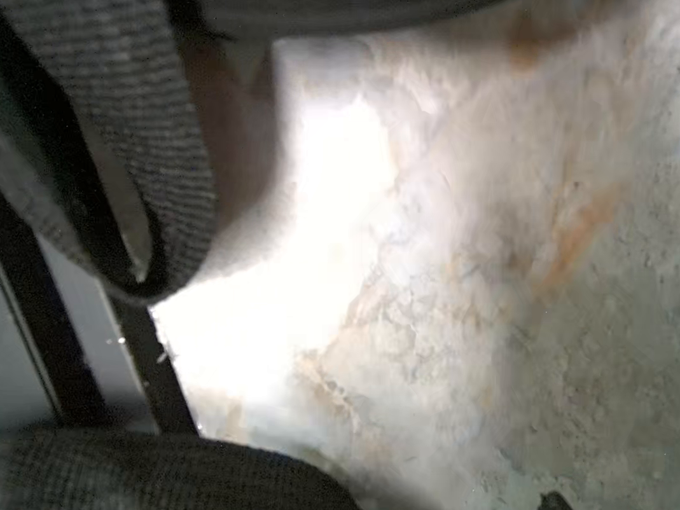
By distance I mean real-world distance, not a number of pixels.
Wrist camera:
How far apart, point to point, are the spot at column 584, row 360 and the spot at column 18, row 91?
Best guess: 120 millimetres.
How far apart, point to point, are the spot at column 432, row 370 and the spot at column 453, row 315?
Best guess: 13 millimetres.
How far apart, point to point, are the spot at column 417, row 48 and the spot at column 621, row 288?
Best guess: 70 millimetres.
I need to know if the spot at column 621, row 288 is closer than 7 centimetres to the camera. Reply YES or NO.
NO.
